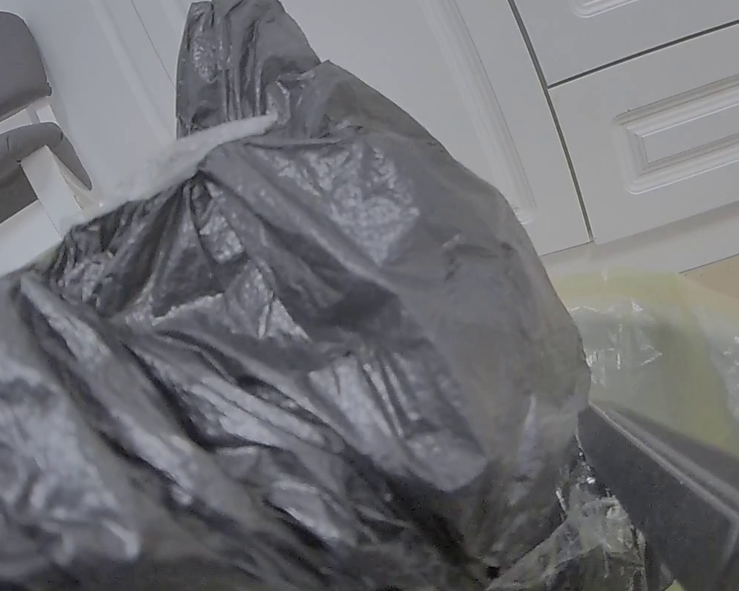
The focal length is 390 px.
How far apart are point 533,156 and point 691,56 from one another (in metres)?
0.184

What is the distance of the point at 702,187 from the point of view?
0.305 meters

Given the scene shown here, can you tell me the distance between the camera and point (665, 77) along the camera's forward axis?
257mm

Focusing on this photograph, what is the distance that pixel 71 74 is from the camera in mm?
456

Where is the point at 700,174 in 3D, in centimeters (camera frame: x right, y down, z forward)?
(33.8, -10.8, 29.8)

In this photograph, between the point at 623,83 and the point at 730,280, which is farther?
the point at 730,280

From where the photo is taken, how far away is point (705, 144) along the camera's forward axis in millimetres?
279

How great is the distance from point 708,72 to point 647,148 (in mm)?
96

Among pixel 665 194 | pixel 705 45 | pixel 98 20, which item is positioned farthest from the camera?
pixel 98 20

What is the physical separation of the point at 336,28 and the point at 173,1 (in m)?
0.222

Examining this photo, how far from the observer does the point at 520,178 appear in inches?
14.48

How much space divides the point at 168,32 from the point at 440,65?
34.1cm

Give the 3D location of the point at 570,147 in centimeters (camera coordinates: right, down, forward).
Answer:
(19.9, -13.9, 33.1)

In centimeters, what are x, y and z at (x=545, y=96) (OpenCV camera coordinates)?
(16.7, -18.2, 30.8)

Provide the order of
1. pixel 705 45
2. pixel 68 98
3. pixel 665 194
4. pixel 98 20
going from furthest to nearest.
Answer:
1. pixel 68 98
2. pixel 98 20
3. pixel 665 194
4. pixel 705 45

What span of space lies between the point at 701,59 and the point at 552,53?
0.147 meters

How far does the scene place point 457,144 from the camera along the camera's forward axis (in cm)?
36.6

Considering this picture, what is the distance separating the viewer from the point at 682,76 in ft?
0.820

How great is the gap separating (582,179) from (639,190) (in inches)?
2.54

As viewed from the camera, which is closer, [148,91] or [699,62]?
[699,62]

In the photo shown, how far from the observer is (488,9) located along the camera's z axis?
27.4 centimetres

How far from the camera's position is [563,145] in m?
0.332

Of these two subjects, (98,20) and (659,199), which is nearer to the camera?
(659,199)
